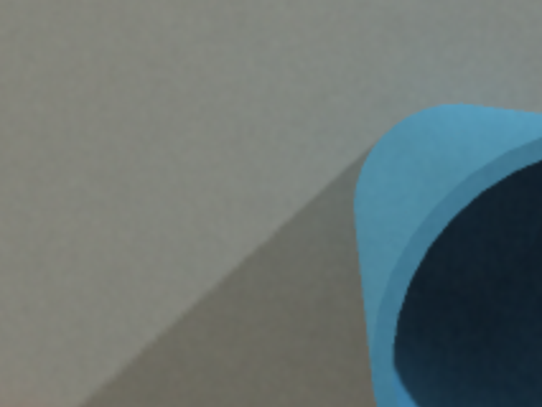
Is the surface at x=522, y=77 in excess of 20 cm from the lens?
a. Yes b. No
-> a
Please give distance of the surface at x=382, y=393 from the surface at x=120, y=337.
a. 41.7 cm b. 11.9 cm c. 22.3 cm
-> b
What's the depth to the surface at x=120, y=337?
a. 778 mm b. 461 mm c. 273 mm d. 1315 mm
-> c
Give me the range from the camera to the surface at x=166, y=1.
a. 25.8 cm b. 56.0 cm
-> a
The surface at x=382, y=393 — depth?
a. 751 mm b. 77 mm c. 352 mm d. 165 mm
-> d
